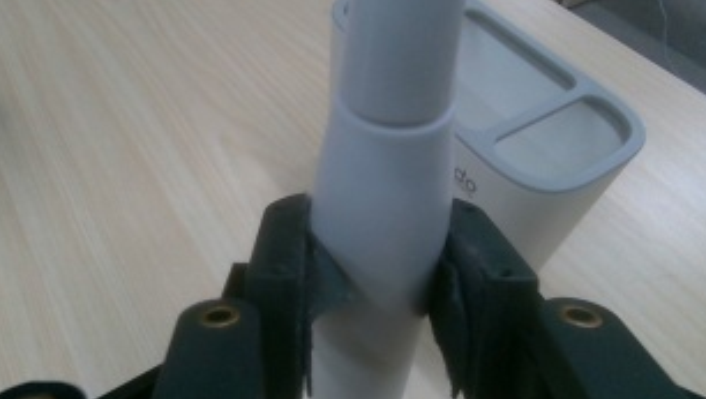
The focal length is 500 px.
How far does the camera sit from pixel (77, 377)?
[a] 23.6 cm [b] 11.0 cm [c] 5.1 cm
a
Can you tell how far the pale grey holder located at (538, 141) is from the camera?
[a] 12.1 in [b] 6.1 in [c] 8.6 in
c
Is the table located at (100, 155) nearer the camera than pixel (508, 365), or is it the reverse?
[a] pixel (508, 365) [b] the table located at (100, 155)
a
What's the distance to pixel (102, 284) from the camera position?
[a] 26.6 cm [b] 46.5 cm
a
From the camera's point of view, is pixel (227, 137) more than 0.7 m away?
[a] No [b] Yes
a
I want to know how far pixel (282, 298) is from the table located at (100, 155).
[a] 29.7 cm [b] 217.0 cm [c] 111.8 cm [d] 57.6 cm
a
